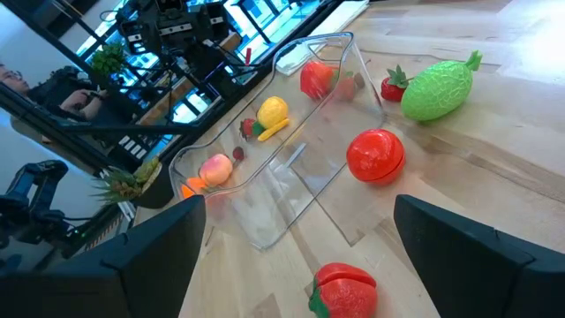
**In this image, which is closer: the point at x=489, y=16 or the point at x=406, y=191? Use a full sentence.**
The nearer to the camera, of the point at x=489, y=16 and the point at x=406, y=191, is the point at x=406, y=191.

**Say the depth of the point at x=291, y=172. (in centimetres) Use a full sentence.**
From the viewpoint of this photo, the point at x=291, y=172 is 38.9 centimeters away.

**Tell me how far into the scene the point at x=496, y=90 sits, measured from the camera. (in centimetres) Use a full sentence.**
Looking through the camera, the point at x=496, y=90 is about 27.0 centimeters away.

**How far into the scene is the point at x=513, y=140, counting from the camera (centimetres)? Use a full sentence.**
From where the picture was taken, the point at x=513, y=140 is about 22.9 centimeters away.

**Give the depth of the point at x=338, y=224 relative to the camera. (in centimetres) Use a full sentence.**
The distance between the camera and the point at x=338, y=224 comes out to 28.2 centimeters.

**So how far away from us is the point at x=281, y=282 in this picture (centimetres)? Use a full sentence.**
The picture puts the point at x=281, y=282 at a depth of 27.9 centimeters.

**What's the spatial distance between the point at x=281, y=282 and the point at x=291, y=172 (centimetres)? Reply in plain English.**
Straight-line distance, the point at x=281, y=282 to the point at x=291, y=172: 15.0 centimeters.

